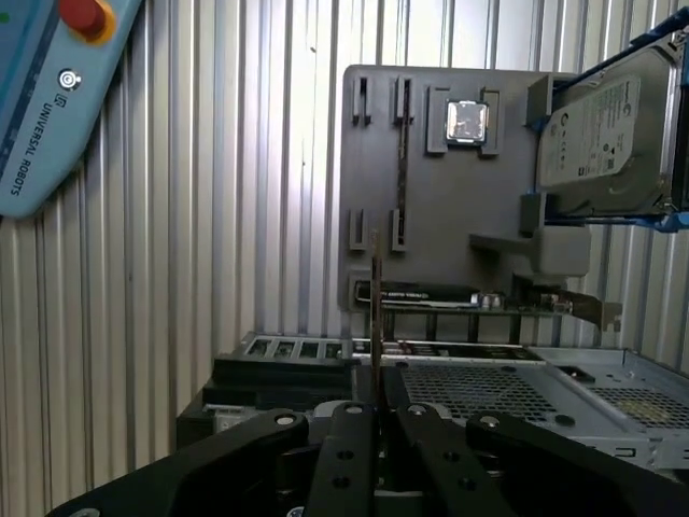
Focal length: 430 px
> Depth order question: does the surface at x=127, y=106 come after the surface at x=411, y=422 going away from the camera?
yes
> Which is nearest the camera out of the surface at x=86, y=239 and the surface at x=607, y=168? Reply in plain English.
Going with the surface at x=607, y=168.
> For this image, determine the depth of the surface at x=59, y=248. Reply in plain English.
Around 37.8 cm.
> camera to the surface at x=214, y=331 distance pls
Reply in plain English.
It's about 38.8 cm away.
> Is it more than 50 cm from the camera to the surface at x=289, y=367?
no
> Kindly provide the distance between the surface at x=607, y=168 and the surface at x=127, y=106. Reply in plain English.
It's about 38.0 cm.
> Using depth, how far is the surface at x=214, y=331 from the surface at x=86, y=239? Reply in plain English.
I get 14.0 cm.
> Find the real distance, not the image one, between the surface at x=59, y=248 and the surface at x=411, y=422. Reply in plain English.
About 38.7 cm.
